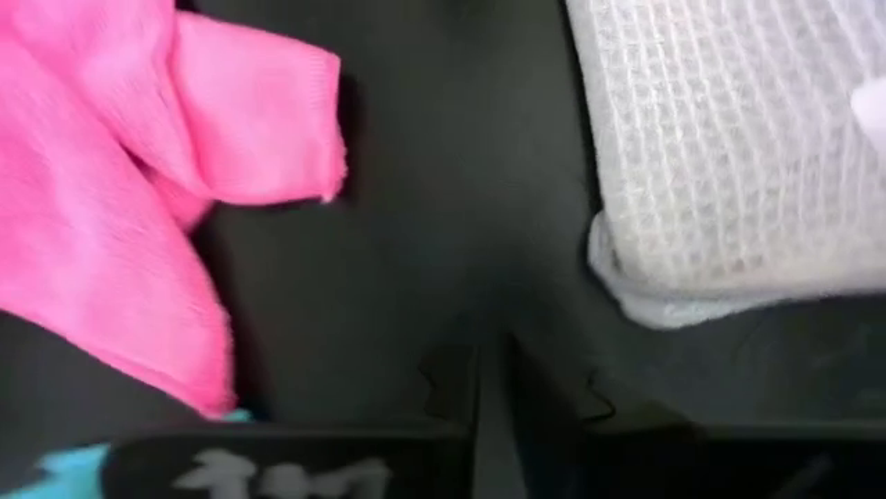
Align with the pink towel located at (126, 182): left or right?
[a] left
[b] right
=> [a]
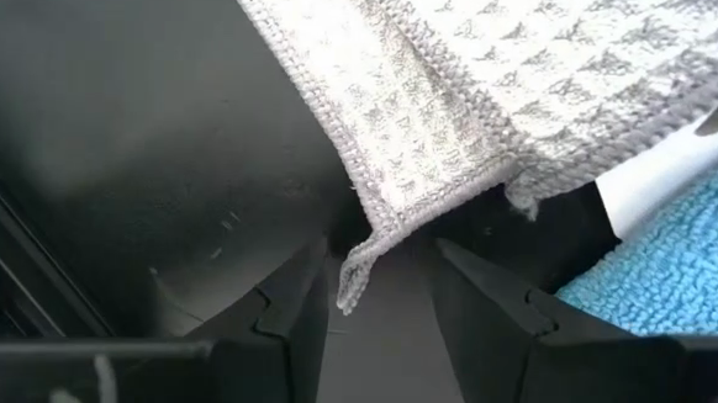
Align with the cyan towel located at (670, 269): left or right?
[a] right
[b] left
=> [a]
